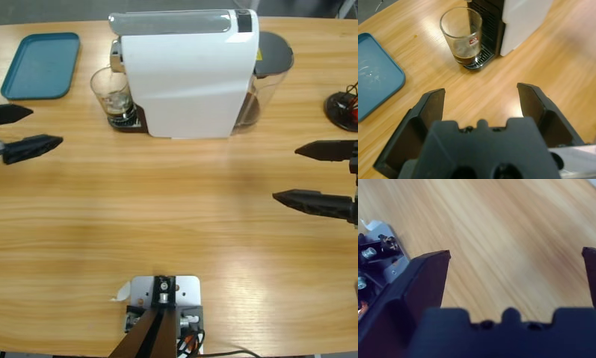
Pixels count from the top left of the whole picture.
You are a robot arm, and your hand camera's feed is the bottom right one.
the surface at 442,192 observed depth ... 32.3cm.
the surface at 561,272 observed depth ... 24.2cm.
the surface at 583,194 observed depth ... 25.0cm.
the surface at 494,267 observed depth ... 27.1cm.
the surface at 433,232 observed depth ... 31.3cm.
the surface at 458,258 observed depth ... 29.2cm.
